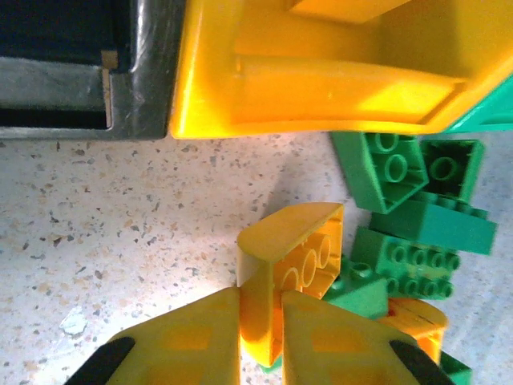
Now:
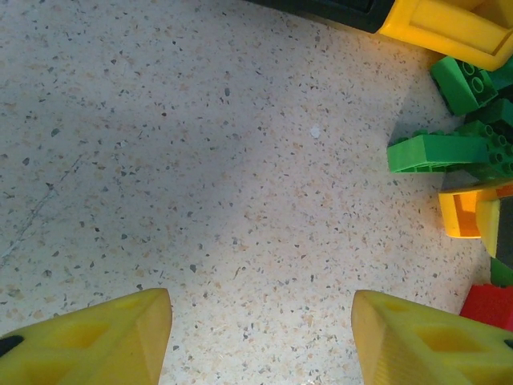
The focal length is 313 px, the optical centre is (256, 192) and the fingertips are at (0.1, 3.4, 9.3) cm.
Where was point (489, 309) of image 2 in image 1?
out of view
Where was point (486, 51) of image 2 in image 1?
[410, 120]
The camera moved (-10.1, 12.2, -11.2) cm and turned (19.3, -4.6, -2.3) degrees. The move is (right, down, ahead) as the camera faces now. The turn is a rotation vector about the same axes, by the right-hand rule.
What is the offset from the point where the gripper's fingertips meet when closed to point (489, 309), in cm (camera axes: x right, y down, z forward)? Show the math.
In image 1: out of view, so can't triangulate
Depth ≈ 21.7 cm
Right of the camera ≈ 16.4 cm
Down from the camera ≈ 8.2 cm
From the fingertips = (right, down, depth) − fingertips = (16.4, 8.2, 21.7) − (0.1, 3.4, 9.3) = (16.3, 4.8, 12.4) cm
Between the fingers? no
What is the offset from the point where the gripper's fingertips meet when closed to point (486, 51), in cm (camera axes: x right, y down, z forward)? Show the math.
In image 1: (410, 120)
Lens distortion: small
With the camera's turn undone = (410, 120) rotated by (-19.3, 4.6, 2.3) degrees = (440, 233)
Shift in y = 233 − 51 = 182 px
Pixels from centre = 233 − 192 = 41 px
Depth = (focal length × move down − pixels from centre × move ahead) ÷ shift = (313 × 12.2 − 41 × (-11.2)) ÷ 182 = (3818.6 − (-459.2)) ÷ 182 = 4277.8 ÷ 182 = 23.5 cm
Right of the camera ≈ 17.5 cm
Down from the camera ≈ -10.7 cm
From the fingertips = (right, down, depth) − fingertips = (17.5, -10.7, 23.5) − (0.1, 3.4, 9.3) = (17.4, -14.1, 14.2) cm
Between the fingers? no
